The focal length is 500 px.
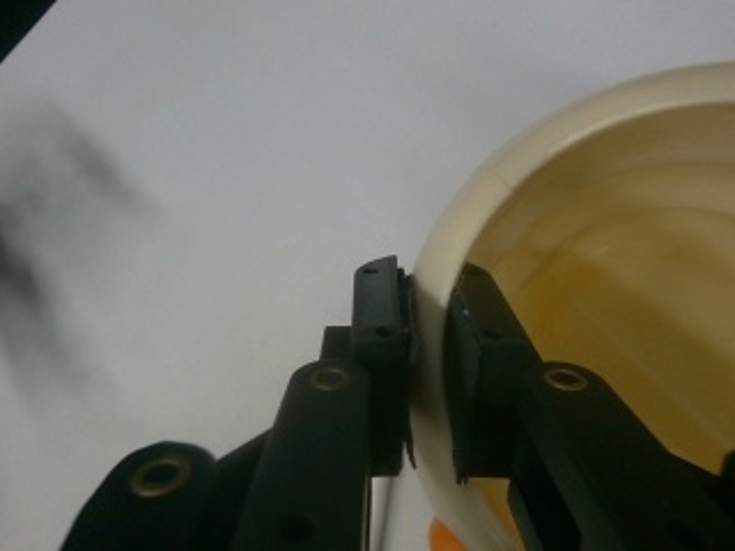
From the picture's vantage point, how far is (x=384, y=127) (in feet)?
0.831

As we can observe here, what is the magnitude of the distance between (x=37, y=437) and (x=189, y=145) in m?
0.186

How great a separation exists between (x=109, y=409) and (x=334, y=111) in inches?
7.86

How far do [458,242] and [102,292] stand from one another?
26.5 cm

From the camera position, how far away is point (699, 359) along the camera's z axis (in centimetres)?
12.4

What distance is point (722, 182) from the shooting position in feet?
0.327

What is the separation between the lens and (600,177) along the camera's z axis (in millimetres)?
101

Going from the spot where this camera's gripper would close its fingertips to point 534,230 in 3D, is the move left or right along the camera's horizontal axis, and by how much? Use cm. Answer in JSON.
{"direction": "right", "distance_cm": 3.0}

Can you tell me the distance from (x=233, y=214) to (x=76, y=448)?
15.1 centimetres

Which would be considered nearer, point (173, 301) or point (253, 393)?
point (253, 393)

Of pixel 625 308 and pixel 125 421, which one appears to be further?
pixel 125 421

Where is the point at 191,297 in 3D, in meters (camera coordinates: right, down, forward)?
(-0.094, 0.012, 0.267)

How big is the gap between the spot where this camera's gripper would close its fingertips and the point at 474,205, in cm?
3.3

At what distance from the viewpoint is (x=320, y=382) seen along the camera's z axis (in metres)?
0.068

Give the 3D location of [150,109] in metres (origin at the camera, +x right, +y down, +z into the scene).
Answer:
(-0.139, -0.107, 0.319)

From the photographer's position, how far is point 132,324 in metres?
0.275

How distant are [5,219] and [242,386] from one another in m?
0.230

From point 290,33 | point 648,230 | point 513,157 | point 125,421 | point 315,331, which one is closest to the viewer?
point 513,157

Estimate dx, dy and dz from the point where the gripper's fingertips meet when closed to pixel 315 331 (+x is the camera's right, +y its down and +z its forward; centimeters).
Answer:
(-3.3, 2.0, 12.3)

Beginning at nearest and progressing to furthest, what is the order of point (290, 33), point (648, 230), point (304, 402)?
1. point (304, 402)
2. point (648, 230)
3. point (290, 33)

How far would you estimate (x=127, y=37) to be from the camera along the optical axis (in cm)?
34.8

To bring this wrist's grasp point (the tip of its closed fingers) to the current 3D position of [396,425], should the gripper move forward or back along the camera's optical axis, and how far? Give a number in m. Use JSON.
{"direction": "back", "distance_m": 0.036}

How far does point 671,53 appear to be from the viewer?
213 millimetres

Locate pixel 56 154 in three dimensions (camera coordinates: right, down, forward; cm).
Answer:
(-21.3, -8.2, 33.9)

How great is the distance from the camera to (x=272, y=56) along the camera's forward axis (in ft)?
0.965

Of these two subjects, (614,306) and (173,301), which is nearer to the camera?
(614,306)

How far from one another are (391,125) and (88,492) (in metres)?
0.244
